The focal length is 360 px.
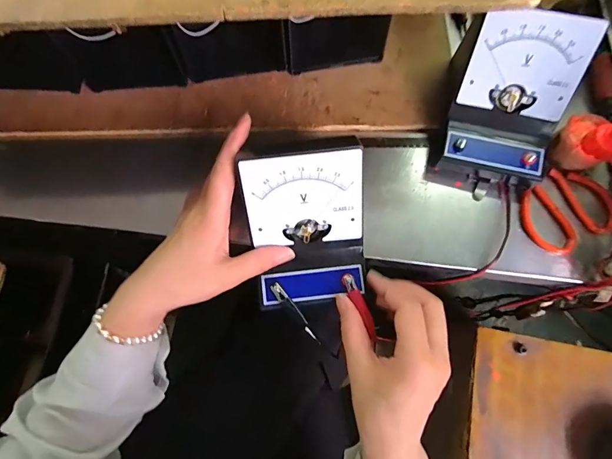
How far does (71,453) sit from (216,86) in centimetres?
35.1

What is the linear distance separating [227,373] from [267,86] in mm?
354

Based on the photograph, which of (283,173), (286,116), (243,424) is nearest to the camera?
(283,173)

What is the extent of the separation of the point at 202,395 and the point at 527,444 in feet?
1.254

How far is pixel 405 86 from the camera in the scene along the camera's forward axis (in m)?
0.379

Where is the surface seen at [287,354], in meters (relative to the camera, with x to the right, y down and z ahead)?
(-0.024, 0.164, 0.470)

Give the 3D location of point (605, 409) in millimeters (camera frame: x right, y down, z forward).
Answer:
(344, 206, 412)

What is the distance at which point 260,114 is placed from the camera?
36.4cm

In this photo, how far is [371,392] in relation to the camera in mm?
266

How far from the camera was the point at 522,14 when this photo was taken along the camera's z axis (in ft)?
0.955

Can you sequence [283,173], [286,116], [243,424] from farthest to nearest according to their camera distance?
1. [243,424]
2. [286,116]
3. [283,173]

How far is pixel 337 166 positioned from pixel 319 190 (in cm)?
2.4

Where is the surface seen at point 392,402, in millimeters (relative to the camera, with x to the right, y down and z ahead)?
(62, 124, 258)

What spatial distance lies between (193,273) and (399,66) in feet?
0.986

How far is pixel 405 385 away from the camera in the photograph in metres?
0.258

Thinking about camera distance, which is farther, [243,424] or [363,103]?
[243,424]

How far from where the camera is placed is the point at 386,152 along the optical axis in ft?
1.200

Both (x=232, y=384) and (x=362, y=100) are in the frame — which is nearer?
(x=362, y=100)

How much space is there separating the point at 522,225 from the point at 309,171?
22.2 cm

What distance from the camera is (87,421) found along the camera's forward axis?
28.3 cm

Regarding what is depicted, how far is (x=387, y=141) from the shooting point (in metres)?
0.365

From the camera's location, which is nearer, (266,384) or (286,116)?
(286,116)

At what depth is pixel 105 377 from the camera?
275mm
